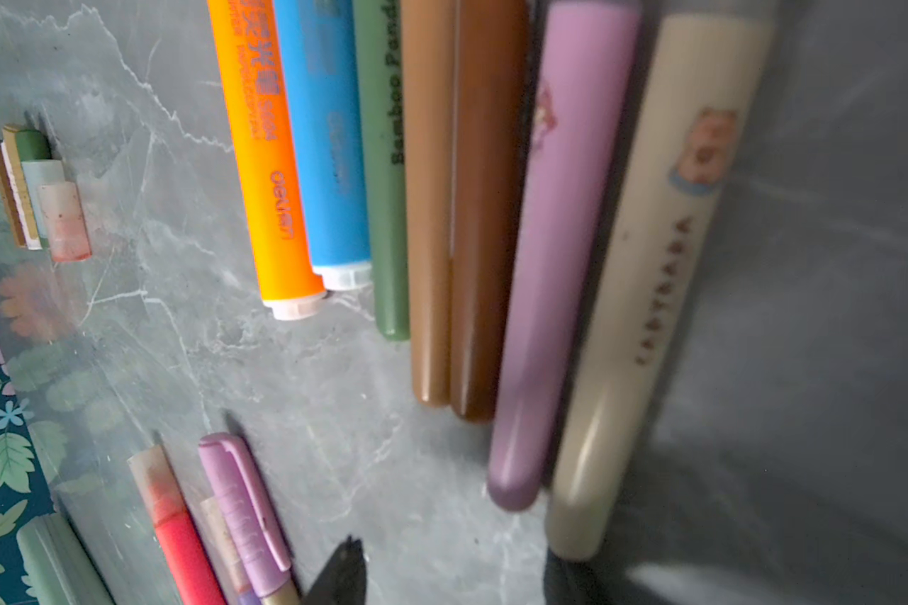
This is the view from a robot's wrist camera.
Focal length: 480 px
Question: Flicking between left and right images of a stereo camera here, which would appear to jump more: the red pen at <201, 592> or the beige pen at <716, 34>?
Answer: the beige pen

Question: Suppose someone nudged the red pen at <201, 592> farther from the gripper. In the camera's view, would it shift right or left?
Answer: left

Question: Would a block dropped immediately to the image-right of the red pen at <201, 592> crowd the space between the red pen at <201, 592> and the beige pen at <716, 34>?
Answer: yes

Question: Does `assert z(the red pen at <201, 592>) >= z(the beige pen at <716, 34>)` pass, with z the distance along the camera's optical axis?
Answer: yes

Question: After turning the picture upside down, would the beige pen at <716, 34> end up nearer the bottom edge than the red pen at <201, 592>?
Answer: yes

